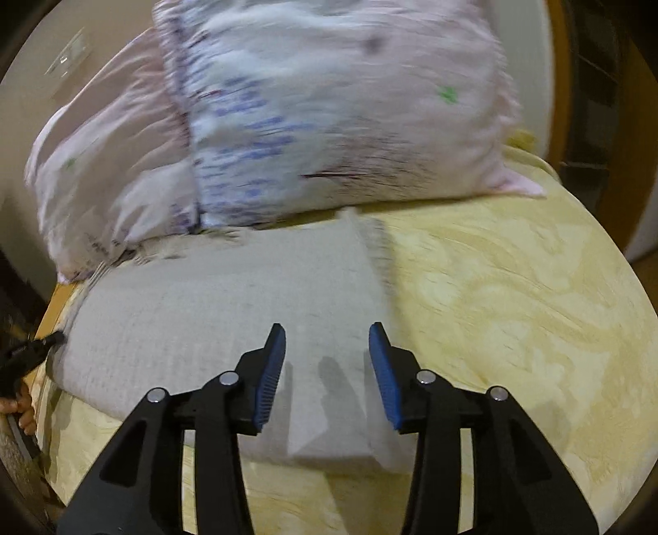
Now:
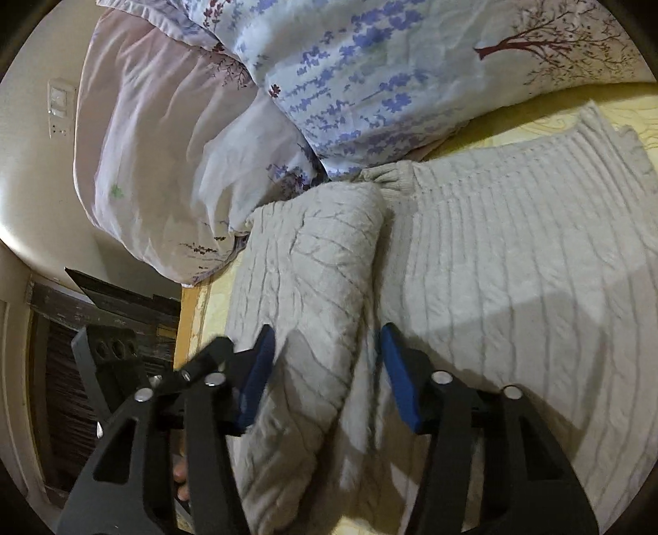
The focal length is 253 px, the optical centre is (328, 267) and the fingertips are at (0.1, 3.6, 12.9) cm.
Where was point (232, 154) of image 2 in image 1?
[155, 186]
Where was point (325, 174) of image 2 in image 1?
[201, 223]
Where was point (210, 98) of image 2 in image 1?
[163, 143]
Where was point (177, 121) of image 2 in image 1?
[137, 145]
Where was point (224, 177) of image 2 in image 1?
[143, 198]
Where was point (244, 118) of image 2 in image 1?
[173, 167]
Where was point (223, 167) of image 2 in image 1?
[145, 191]
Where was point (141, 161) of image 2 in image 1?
[100, 156]
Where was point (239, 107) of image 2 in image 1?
[174, 159]
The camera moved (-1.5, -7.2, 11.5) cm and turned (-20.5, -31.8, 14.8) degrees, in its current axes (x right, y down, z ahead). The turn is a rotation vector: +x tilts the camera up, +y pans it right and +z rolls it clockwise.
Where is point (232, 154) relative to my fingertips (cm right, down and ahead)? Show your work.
In image 1: (155, 186)
Lens distortion: too large to triangulate
Depth by eye ≈ 21.5 cm
Right of the camera ≈ -9.4 cm
Down from the camera ≈ -11.0 cm
From the fingertips = (right, down, depth) - fingertips = (-9.4, -11.0, 21.5) - (0.1, 3.6, 12.9) = (-9.5, -14.6, 8.6) cm
Between the fingers? no
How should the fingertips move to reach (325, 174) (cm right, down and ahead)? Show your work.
In image 1: (201, 223)
Lens distortion: too large to triangulate
Depth by eye ≈ 23.2 cm
Right of the camera ≈ -0.3 cm
Down from the camera ≈ -9.0 cm
From the fingertips = (right, down, depth) - fingertips = (-0.3, -9.0, 23.2) - (0.1, 3.6, 12.9) = (-0.4, -12.6, 10.3) cm
Between the fingers? no
